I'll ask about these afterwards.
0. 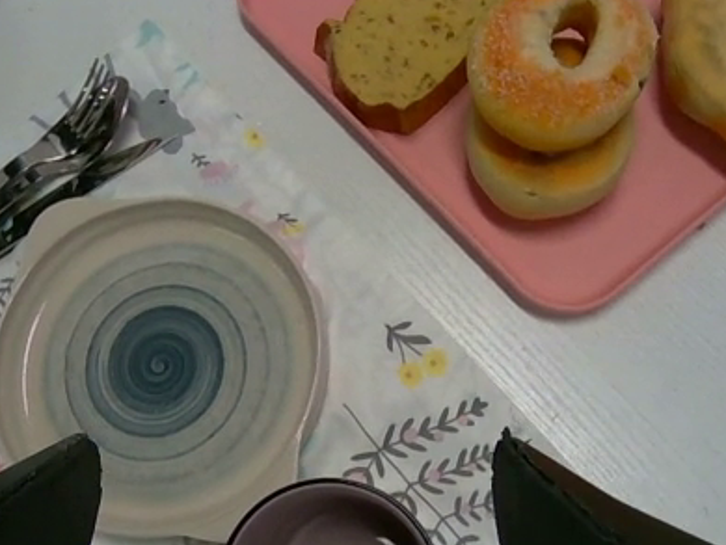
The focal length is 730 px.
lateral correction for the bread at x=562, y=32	right
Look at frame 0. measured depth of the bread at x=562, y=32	0.37 m
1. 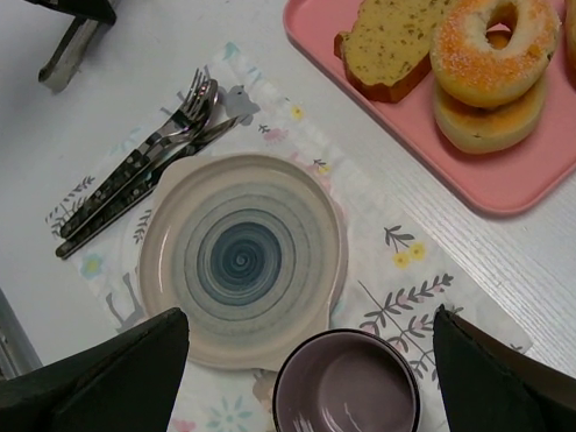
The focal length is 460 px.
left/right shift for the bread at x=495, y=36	0.13 m right
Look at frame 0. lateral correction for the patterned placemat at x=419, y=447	right
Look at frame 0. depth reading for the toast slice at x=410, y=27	0.41 m
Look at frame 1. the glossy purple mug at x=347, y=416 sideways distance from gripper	0.02 m right
